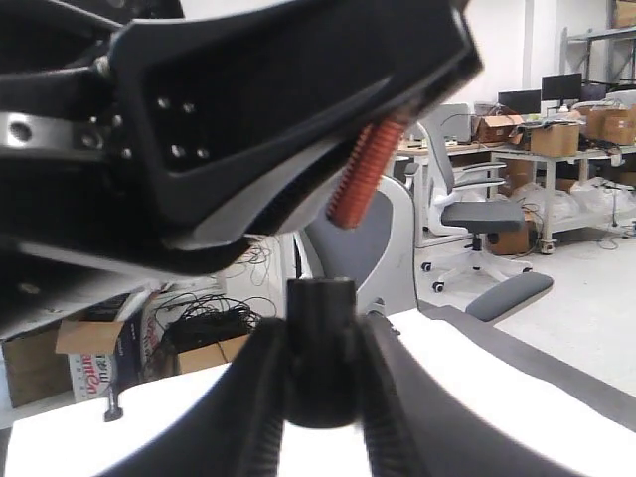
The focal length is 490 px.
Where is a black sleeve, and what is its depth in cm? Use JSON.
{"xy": [320, 348], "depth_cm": 10.7}
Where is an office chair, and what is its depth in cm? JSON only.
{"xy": [467, 214], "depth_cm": 279.3}
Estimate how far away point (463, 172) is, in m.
3.226
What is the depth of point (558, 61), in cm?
594.8
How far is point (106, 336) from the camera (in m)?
1.771
